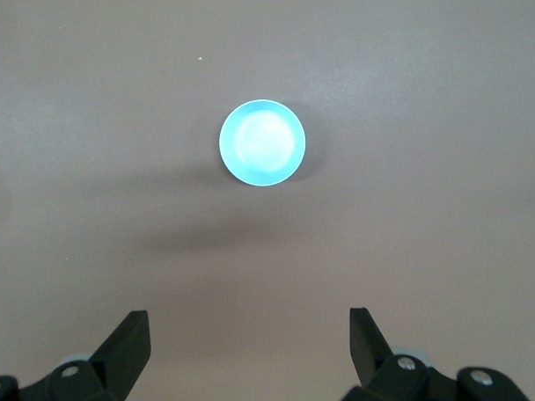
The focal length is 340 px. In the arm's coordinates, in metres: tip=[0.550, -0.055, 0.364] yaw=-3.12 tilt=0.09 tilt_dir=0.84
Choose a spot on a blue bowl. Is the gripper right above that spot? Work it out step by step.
Blue bowl: at (263, 136)
Spot straight below the gripper: (277, 186)
Offset right in the picture ≈ -0.020 m
Offset up in the picture ≈ 0.076 m
Picture right, in the arm's axes = (cos(yaw), sin(yaw)) = (cos(-3.12), sin(-3.12)) = (-1.000, -0.022)
Picture up, in the arm's axes = (-sin(yaw), cos(yaw)) = (0.022, -1.000)
Move = offset right × picture right + offset up × picture up = -0.020 × (-1.000, -0.022) + 0.076 × (0.022, -1.000) = (0.022, -0.076) m
Target = tip + move = (0.550, -0.055) + (0.022, -0.076) = (0.572, -0.131) m
Distance to move = √(0.022² + (-0.076)²) = 0.079 m
Lined up (within 0.02 m)? 0.079 ≥ 0.02, so no
